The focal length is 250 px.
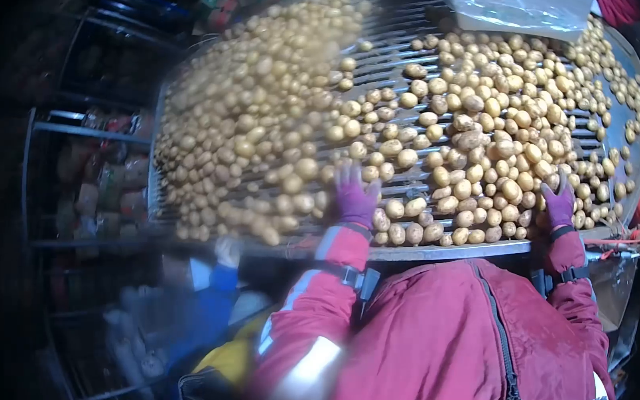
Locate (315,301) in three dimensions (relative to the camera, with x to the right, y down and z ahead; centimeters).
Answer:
(-0.9, 16.8, 38.3)

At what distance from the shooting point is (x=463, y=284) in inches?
10.92

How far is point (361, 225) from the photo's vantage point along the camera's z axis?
1.562 ft

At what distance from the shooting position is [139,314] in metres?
2.590

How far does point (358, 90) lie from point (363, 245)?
448 millimetres

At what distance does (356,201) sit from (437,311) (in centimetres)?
30.0

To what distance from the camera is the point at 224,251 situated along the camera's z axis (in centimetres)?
74.7

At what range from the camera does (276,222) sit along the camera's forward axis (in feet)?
2.351

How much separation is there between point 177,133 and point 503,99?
103.0 cm

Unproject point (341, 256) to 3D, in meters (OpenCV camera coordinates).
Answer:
(0.038, 0.101, 0.428)

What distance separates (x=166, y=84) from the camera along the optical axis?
3.433 ft

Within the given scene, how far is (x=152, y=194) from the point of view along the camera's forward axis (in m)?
1.077

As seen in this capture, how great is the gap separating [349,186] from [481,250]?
1.093 feet

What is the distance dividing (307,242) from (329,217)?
10.5 cm

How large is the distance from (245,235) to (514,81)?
942 millimetres

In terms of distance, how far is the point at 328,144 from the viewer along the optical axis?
685 mm

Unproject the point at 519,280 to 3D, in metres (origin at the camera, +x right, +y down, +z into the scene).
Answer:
(0.301, 0.122, 0.264)

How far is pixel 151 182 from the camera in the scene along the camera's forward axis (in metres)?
1.075
